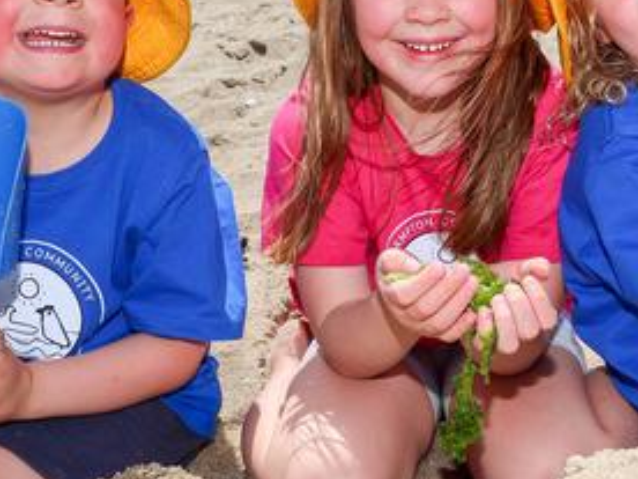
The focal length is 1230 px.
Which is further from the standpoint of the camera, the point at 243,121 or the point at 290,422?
the point at 243,121

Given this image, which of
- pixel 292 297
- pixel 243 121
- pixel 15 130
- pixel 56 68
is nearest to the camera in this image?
pixel 15 130

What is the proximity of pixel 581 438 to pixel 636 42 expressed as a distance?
82 cm

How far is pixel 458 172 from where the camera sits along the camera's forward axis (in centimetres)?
259

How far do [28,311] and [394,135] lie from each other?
33.2 inches

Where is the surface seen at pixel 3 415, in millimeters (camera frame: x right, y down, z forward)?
(-584, 328, 2349)

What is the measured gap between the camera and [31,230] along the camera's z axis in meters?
2.53

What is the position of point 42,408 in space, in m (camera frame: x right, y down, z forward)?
(-0.53, 0.33, 2.42)

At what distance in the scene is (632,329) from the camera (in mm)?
2424

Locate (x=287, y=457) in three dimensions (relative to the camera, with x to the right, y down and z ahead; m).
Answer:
(-0.06, 0.45, 2.54)

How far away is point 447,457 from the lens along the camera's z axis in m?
2.75

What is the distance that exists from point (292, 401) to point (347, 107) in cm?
65

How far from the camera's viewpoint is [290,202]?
261cm

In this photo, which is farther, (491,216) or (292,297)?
(292,297)

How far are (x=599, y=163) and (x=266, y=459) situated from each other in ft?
3.04

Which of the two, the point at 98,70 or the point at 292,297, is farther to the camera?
the point at 292,297

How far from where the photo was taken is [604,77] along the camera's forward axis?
2.37m

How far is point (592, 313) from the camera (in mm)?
2473

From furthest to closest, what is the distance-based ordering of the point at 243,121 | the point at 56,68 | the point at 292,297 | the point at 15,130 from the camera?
the point at 243,121 → the point at 292,297 → the point at 56,68 → the point at 15,130

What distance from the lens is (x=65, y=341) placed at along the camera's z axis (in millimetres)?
2579

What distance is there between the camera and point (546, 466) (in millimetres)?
2417

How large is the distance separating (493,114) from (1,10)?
99 centimetres

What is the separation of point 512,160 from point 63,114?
0.92m
